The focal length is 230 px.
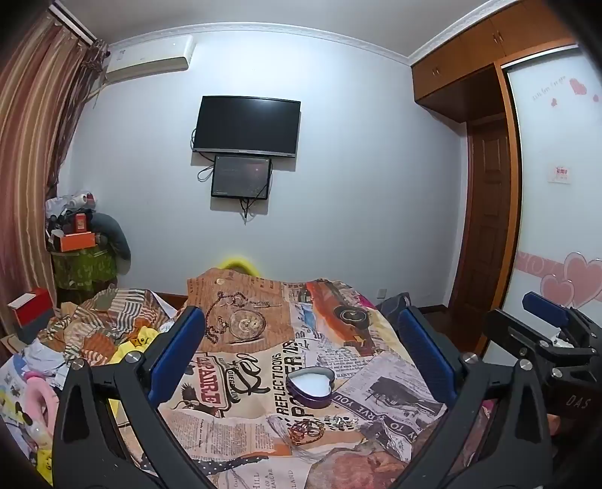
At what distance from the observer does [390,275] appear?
1.928m

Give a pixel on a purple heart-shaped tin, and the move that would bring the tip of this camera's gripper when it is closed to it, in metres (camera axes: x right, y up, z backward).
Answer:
(310,386), offset (0.019, -0.256, -0.273)

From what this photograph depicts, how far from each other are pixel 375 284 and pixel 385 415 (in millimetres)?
1671

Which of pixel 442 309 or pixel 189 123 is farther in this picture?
pixel 442 309

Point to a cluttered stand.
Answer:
(81, 248)

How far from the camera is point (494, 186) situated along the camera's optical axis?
1477 mm

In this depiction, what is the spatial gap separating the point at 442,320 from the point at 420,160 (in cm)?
156.1

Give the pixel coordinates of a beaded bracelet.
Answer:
[307, 430]

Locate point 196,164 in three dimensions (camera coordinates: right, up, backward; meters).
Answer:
(-0.757, 0.558, -1.480)

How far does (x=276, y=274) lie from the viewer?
1.732m

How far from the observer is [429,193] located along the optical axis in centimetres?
186.0

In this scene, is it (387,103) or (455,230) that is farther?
(455,230)

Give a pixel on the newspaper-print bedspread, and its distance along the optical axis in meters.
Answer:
(384,380), 0.432 meters

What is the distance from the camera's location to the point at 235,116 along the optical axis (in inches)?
55.21

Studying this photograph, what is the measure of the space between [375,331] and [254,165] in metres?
1.247

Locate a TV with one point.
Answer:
[247,126]

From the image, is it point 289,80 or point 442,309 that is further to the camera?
point 442,309

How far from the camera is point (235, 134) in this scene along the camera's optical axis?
142.7 centimetres

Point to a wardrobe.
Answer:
(485,211)

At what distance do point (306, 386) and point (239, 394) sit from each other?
138mm

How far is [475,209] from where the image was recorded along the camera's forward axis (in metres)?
1.742

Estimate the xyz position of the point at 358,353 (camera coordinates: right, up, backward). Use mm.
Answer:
(149, -295, -550)

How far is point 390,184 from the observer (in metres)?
1.774
